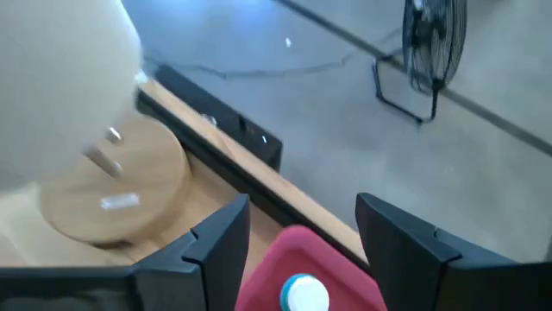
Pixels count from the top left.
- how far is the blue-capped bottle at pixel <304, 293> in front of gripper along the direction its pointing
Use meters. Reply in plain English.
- It's 0.047 m.
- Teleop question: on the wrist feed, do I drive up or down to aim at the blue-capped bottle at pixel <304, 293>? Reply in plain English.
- Down.
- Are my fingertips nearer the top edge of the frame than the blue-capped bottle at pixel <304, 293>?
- Yes.
